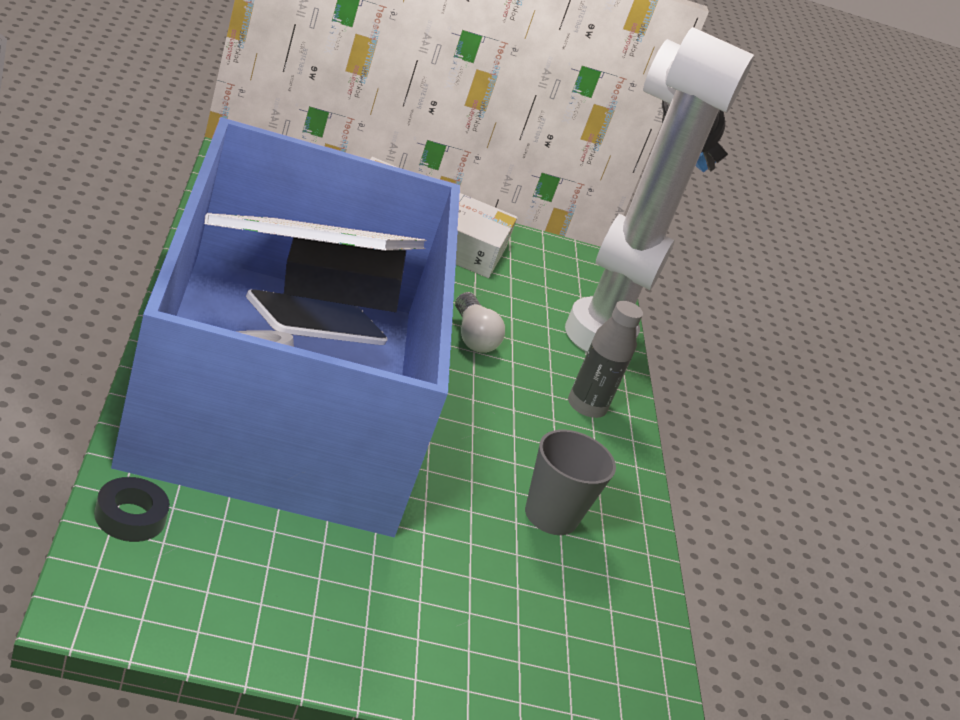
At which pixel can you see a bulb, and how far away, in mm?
(479,324), 1559 mm

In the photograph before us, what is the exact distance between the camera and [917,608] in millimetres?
2820

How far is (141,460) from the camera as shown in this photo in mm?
1256

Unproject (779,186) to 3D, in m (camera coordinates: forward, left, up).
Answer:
(4.301, -0.903, 0.523)

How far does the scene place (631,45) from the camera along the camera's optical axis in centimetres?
188.7

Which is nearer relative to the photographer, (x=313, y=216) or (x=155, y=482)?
(x=155, y=482)

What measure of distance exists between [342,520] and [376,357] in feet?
0.884

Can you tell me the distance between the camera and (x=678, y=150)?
1.500 m

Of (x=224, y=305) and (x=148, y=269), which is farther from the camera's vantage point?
(x=148, y=269)

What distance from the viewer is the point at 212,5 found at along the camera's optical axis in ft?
13.460

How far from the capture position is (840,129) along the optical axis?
4854 millimetres

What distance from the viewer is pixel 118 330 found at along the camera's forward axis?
2755mm

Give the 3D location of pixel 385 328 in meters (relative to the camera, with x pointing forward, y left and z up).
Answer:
(1.566, 0.104, 0.035)

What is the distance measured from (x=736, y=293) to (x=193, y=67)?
1.535 meters

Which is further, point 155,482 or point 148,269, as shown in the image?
point 148,269

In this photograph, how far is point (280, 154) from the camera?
1.495 meters

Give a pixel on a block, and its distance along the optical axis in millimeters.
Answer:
[344,273], 1383 millimeters

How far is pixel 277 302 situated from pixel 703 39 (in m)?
0.503

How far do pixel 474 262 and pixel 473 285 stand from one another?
0.110ft
